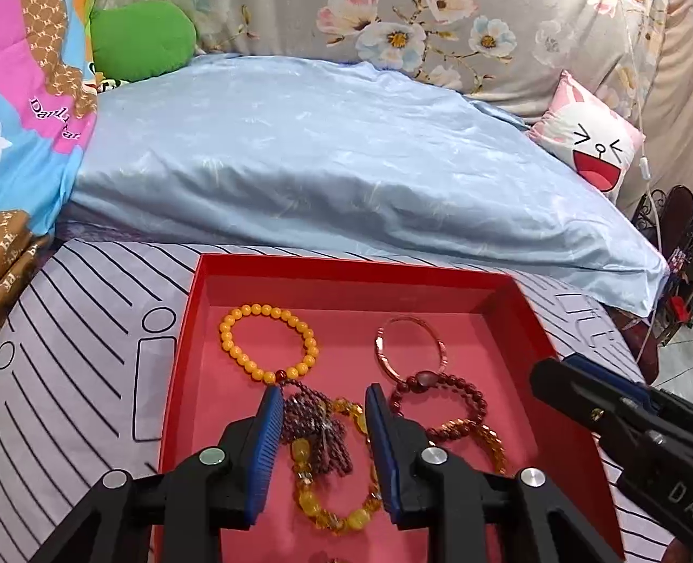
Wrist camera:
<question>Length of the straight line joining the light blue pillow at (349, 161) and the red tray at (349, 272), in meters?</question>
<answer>The vector from the light blue pillow at (349, 161) to the red tray at (349, 272) has a length of 0.203 m.</answer>
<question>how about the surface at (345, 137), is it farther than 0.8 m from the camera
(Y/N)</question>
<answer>N</answer>
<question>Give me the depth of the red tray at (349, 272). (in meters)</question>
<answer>The red tray at (349, 272) has a depth from the camera of 0.224 m.</answer>
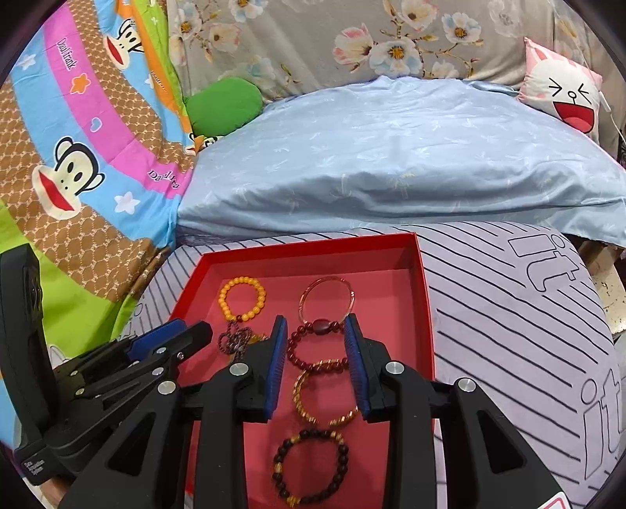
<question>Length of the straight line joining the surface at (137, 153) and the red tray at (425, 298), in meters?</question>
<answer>The vector from the surface at (137, 153) to the red tray at (425, 298) has a length of 0.697 m.</answer>
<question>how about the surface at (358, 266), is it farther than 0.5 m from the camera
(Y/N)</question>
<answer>N</answer>
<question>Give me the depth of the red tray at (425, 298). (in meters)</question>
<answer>The red tray at (425, 298) has a depth from the camera of 0.160 m.</answer>
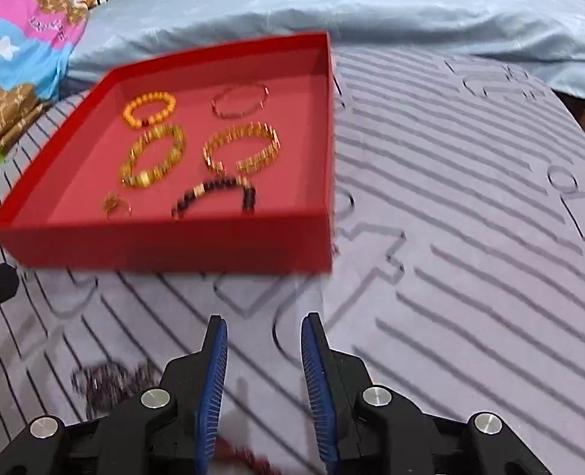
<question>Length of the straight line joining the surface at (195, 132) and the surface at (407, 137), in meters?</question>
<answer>The vector from the surface at (195, 132) to the surface at (407, 137) has a length of 0.180 m.</answer>
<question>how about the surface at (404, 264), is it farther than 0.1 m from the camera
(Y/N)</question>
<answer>Y</answer>
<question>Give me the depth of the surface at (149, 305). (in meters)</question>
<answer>The surface at (149, 305) has a depth from the camera of 0.203 m.</answer>
